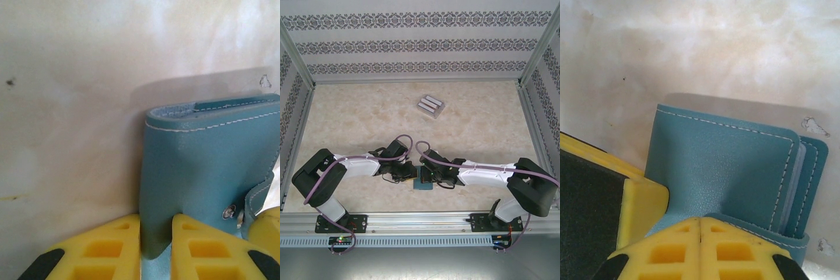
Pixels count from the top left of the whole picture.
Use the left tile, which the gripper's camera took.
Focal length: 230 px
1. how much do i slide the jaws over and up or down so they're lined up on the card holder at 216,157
Right 2.2 cm and up 3.0 cm
